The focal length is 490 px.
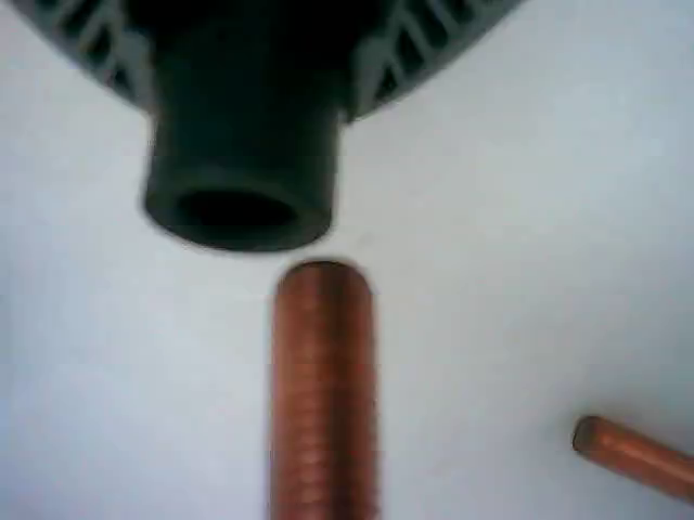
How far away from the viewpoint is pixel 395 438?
7.37 inches

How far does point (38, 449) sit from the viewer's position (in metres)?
0.175

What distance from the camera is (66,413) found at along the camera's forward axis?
18.2cm

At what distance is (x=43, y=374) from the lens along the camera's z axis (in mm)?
189

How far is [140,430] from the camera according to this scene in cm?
18.2

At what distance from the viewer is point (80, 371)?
19.1cm

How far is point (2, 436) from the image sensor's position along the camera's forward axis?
176 mm

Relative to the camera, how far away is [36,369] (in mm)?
190

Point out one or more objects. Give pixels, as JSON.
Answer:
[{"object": "black sleeve", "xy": [241, 163]}]
